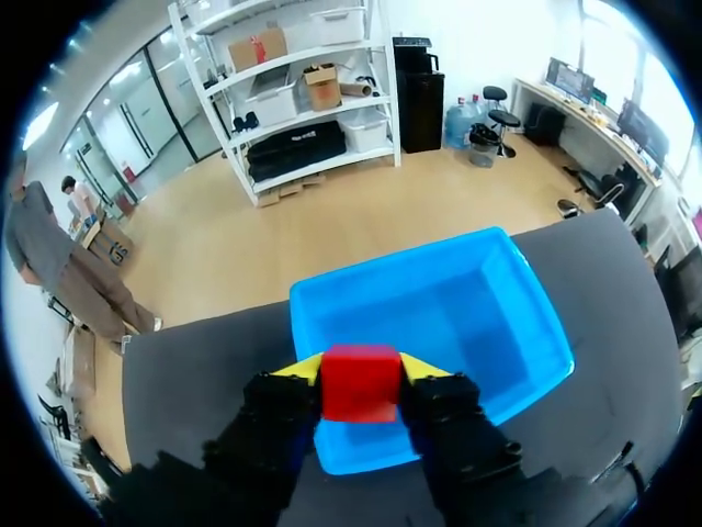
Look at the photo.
The distance from the camera to the spot at (208,175) exceeds that to the blue box seen at (449,331) by 179 centimeters.
The distance from the camera to the spot at (509,159) comes out to 159 centimeters.
The camera is separated from the spot at (383,75) by 118 centimeters.
The depth of the spot at (292,166) is 143 centimeters.
The scene depth at the spot at (353,182) is 154 centimeters.
The z-distance from the camera to the spot at (522,149) is 167 centimeters.
As the crow flies, the spot at (509,159) to the blue box seen at (449,331) is 211 centimeters.
The depth of the spot at (399,171) is 156 centimeters.
